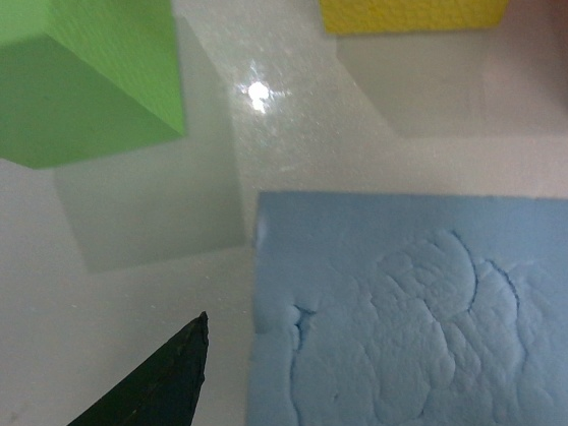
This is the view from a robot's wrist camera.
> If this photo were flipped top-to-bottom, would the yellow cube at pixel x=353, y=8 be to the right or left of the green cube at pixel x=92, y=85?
right
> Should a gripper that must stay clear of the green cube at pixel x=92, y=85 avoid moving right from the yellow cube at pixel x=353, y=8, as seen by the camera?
no
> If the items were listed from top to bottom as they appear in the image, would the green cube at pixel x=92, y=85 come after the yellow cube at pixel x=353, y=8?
yes
